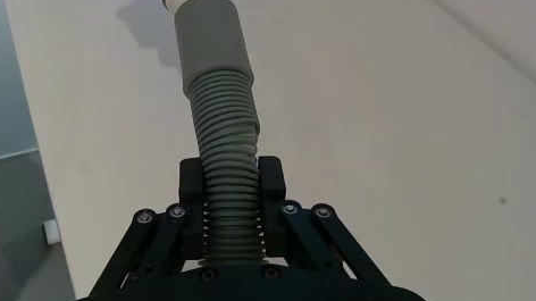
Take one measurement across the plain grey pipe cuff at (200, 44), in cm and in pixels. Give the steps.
True size: about 2.7 cm
Endpoints: (178, 48), (242, 37)
Size in pixels = sqrt((242 - 178)^2 + (48 - 37)^2) = 65 px
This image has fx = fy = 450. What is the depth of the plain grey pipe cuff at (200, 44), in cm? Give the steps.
Depth = focal length * true size / size in pixels = 450 * 2.7 / 65 = 18.7 cm
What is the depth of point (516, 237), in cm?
30.0
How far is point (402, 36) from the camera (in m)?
0.477
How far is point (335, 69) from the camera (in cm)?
42.3
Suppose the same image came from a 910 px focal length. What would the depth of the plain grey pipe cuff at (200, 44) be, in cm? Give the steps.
Depth = focal length * true size / size in pixels = 910 * 2.7 / 65 = 37.8 cm
